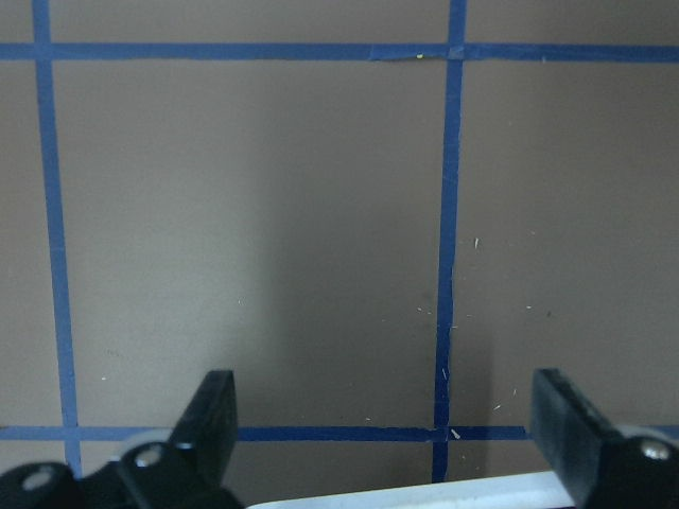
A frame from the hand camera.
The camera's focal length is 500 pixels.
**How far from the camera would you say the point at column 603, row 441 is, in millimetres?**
105 mm

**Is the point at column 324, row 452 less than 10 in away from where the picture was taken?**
no

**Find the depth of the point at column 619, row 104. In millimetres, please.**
296 mm

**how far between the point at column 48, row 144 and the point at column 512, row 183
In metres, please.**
0.281 m

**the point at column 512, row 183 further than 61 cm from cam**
no

